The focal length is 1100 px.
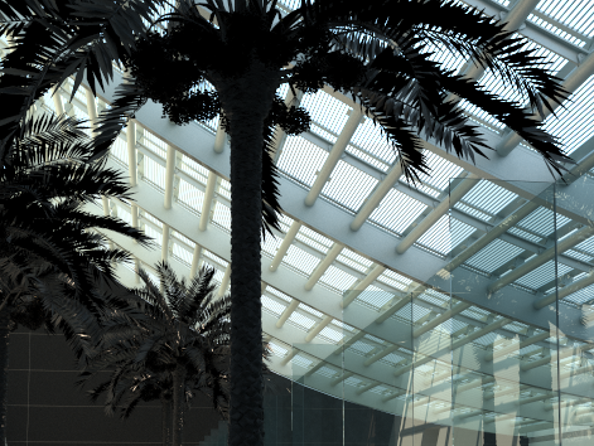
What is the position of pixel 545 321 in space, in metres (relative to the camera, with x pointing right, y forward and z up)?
(1.14, 5.01, -0.45)

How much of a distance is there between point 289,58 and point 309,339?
23.5 m

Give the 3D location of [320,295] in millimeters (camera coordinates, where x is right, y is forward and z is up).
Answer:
(580, 26529, -1760)

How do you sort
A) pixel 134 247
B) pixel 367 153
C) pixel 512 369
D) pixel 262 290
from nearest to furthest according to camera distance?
pixel 512 369
pixel 367 153
pixel 262 290
pixel 134 247

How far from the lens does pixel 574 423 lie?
15.5 feet

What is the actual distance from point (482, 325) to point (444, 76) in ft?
13.3

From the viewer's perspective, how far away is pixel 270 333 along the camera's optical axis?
32296mm

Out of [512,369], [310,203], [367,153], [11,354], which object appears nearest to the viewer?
[512,369]

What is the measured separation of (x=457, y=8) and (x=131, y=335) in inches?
757

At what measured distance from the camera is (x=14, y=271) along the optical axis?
16.0 metres

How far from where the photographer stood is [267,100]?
8.68 meters

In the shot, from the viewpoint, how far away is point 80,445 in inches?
1464

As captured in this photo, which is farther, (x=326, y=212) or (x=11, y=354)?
(x=11, y=354)

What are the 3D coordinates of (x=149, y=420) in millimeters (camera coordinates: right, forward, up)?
(-5103, 37675, -6812)

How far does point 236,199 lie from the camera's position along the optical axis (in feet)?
27.8

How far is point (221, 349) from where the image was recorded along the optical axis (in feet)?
89.1

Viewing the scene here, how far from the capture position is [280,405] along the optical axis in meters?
13.2

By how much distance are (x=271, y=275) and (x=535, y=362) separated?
21599 millimetres

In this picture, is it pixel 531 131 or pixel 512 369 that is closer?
pixel 512 369

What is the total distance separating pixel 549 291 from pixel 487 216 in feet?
1.48

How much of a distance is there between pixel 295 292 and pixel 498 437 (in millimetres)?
21646

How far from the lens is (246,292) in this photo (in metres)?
8.27

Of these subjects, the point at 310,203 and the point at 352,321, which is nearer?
the point at 352,321
